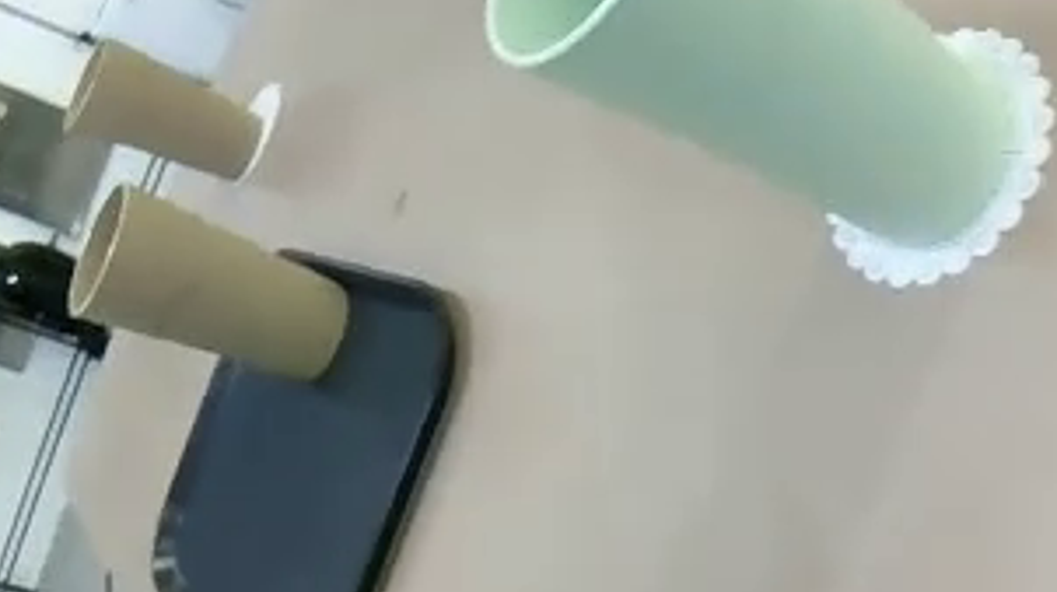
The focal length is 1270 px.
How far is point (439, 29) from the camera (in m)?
0.813
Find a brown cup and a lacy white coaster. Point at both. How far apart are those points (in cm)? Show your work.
Brown cup: at (173, 278), depth ≈ 72.3 cm
Lacy white coaster: at (897, 264), depth ≈ 40.5 cm
Gap in the image plane ≈ 29.5 cm
Depth gap = 72.3 - 40.5 = 31.8 cm
Straight-line distance = √(gap in the image plane² + depth gap²) = √(29.5² + 31.8²) = 43.4 cm
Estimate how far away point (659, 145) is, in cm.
55.3
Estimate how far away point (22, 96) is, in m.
4.310
